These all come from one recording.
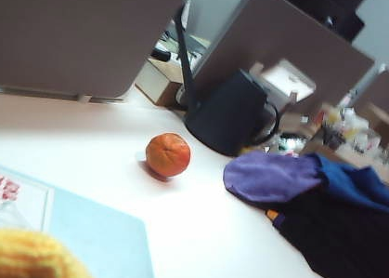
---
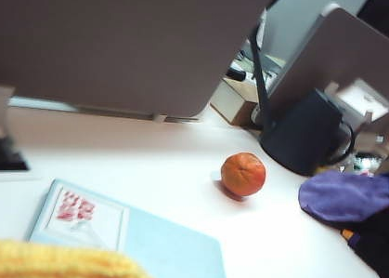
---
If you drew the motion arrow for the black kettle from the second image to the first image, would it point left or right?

left

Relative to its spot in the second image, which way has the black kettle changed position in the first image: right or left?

left

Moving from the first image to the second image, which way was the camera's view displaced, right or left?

left

